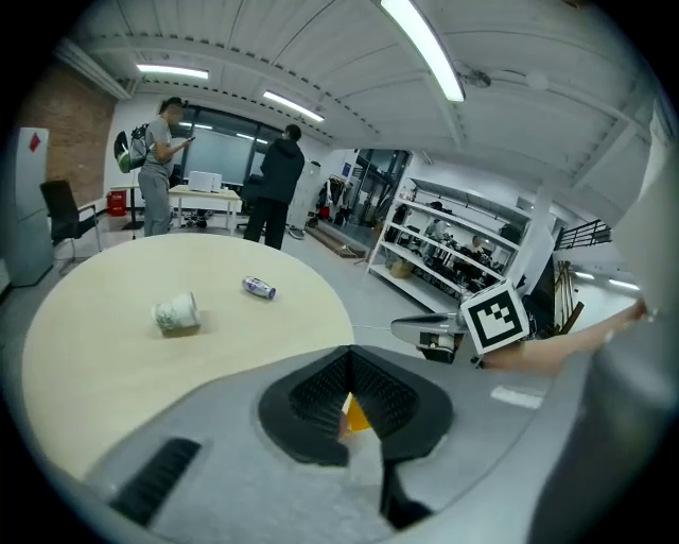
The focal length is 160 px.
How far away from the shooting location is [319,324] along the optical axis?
1.407ft

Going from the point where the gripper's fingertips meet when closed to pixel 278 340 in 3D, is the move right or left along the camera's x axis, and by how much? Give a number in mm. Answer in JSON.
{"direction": "left", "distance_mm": 162}

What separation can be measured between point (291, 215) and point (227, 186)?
194.4 centimetres

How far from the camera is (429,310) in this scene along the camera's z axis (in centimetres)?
235.5

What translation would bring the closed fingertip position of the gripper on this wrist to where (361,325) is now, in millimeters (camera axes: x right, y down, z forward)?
(150, 521, 1490)

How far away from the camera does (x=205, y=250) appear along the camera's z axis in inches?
20.88

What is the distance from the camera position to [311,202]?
4528mm

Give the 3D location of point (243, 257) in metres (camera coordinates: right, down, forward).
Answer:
(-0.421, -0.051, 0.594)

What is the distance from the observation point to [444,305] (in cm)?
223.5

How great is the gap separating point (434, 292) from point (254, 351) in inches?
109.66

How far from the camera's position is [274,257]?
27.15 inches

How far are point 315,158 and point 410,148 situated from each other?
9.487ft

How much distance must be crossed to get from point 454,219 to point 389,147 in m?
2.422

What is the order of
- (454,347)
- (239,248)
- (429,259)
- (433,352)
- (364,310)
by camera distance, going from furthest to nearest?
(429,259) → (364,310) → (239,248) → (433,352) → (454,347)

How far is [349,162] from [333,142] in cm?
100.4

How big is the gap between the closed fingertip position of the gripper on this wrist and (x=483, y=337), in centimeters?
15.4

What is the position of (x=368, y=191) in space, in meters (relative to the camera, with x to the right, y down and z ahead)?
(0.917, -3.165, 6.090)

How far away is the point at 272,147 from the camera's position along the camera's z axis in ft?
4.823

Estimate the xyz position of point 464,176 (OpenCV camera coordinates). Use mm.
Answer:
(4562, -3600, 4867)

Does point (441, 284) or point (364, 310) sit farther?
point (441, 284)

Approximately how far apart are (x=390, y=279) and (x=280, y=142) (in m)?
2.471

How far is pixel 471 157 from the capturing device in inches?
77.77

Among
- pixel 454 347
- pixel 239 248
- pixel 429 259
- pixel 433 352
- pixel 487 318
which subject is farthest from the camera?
pixel 429 259

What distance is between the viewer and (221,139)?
2.728 m

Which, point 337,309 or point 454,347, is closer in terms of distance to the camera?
point 454,347

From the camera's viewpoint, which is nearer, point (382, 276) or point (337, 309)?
point (337, 309)

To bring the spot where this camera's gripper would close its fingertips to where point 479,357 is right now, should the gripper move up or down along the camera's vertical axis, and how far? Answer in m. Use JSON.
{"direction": "down", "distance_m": 0.056}
